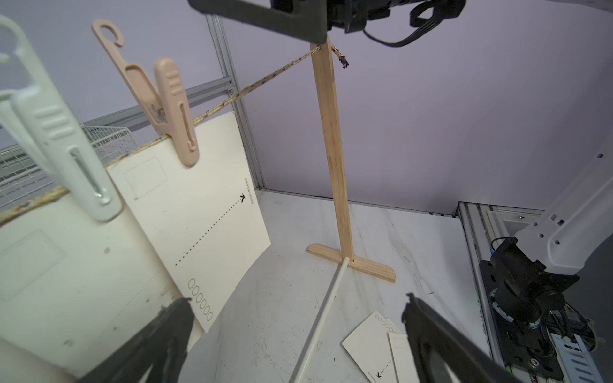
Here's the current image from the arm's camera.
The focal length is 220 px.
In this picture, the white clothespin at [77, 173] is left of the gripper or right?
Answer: left
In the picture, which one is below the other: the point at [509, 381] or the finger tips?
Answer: the point at [509, 381]
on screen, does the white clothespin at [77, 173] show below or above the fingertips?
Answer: above
